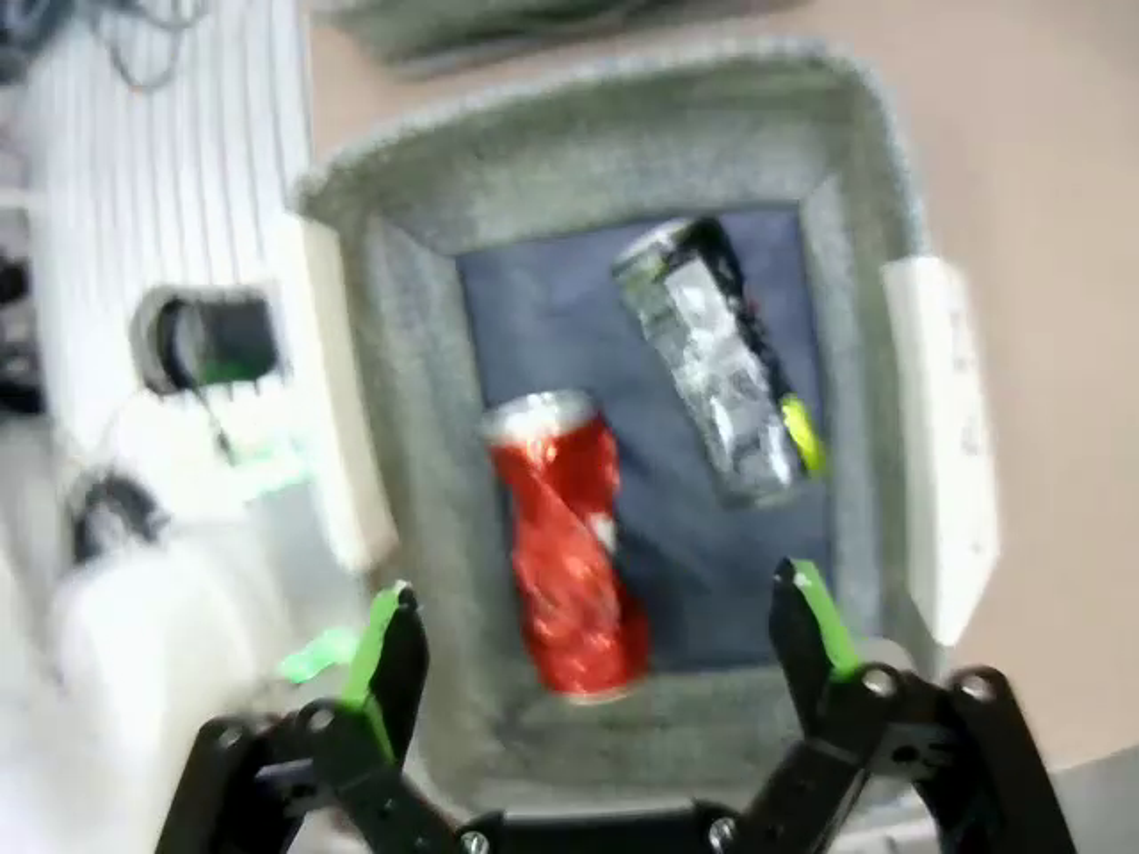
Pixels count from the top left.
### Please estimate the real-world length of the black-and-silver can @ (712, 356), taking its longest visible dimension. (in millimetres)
127 millimetres

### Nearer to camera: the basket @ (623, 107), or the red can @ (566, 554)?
The basket

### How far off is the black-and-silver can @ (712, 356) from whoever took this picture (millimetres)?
250 millimetres

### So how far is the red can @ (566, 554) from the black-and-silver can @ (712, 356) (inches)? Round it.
4 inches

